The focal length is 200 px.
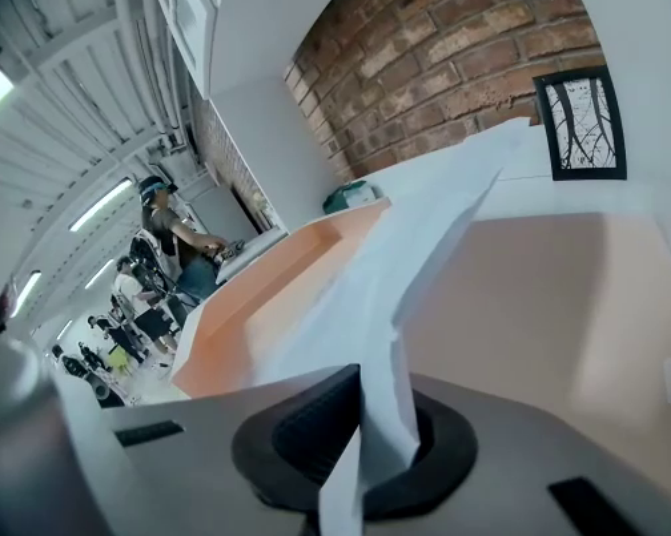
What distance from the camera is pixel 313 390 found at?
7.7cm

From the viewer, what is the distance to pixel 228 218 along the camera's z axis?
91.51 inches

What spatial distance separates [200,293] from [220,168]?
1.89 m

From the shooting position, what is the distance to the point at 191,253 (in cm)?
120.2

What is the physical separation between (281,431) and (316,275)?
0.878 feet

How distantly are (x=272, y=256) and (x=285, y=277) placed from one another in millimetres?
45

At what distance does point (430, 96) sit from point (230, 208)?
8.304ft

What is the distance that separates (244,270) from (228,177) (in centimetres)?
250.4

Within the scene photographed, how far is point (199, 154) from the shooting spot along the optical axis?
291.7 cm

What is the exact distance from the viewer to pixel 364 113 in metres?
0.48

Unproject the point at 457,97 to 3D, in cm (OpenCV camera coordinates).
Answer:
(23.1, -34.7, 28.5)

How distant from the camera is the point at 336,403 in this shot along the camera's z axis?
0.251ft

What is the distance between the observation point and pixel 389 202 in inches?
10.51

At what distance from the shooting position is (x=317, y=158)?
605 mm

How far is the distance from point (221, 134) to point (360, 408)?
7.170ft

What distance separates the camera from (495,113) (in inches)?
9.83

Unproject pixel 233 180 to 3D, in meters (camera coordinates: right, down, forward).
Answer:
(-1.189, -1.001, 2.137)

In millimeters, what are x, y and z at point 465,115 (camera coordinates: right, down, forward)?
(252, -316, 298)

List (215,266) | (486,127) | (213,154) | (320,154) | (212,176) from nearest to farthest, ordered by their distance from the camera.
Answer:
(486,127) → (320,154) → (215,266) → (213,154) → (212,176)

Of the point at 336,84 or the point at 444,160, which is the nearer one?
the point at 444,160

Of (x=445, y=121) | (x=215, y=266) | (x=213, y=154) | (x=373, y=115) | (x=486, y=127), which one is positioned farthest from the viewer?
(x=213, y=154)

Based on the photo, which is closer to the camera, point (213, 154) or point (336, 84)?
point (336, 84)

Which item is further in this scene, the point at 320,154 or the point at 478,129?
the point at 320,154
